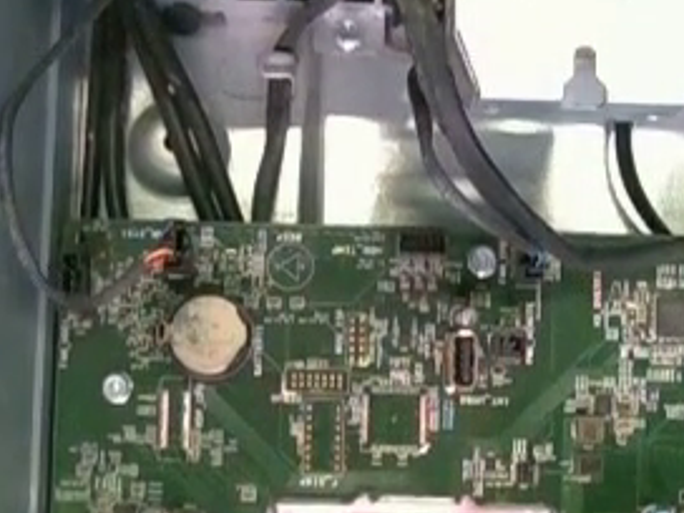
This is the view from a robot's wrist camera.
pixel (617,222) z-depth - 27.8 centimetres
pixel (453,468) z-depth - 25.5 centimetres
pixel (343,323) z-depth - 26.1 centimetres
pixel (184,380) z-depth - 25.9 centimetres
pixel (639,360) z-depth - 25.9 centimetres
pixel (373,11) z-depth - 28.3 centimetres
